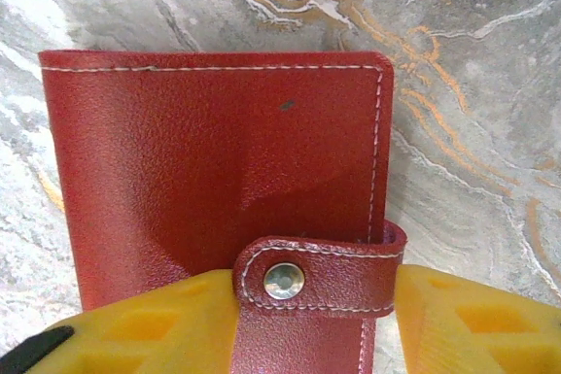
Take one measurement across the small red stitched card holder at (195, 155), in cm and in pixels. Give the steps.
Actual size ≈ 7.7 cm
Edge pixels: (61, 181), (389, 128)
Apparent size = sqrt((389 - 61)^2 + (181 - 128)^2) = 332 px
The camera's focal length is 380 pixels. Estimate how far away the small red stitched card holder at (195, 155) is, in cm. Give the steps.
Distance from the camera = focal length * actual size / apparent size = 380 * 7.7 / 332 = 8.8 cm
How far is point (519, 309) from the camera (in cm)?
6.8
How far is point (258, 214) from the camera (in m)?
0.090
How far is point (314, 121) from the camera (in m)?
0.085
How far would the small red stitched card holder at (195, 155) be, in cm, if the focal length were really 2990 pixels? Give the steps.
Distance from the camera = focal length * actual size / apparent size = 2990 * 7.7 / 332 = 69.3 cm
